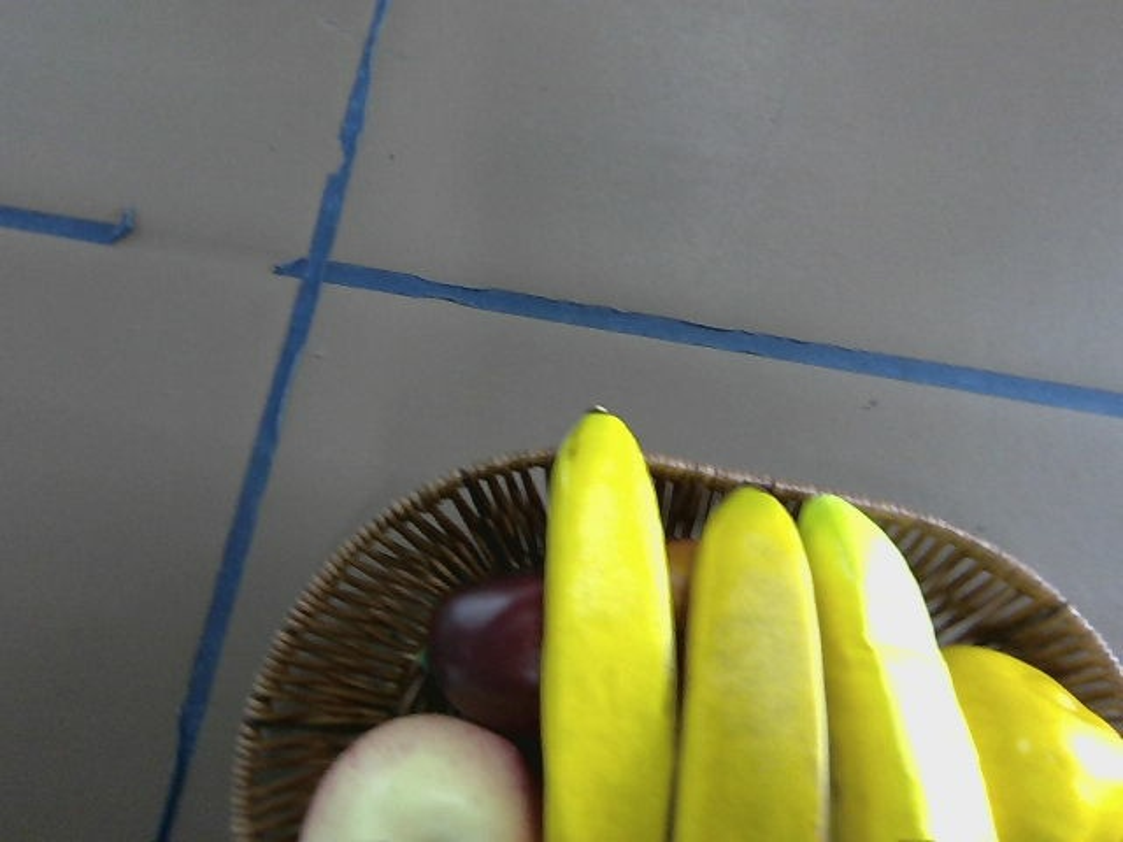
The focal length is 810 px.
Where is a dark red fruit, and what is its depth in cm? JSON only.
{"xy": [485, 635], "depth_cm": 26.7}
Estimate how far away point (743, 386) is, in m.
0.338
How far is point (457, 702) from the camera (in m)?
0.275
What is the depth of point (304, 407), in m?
0.344
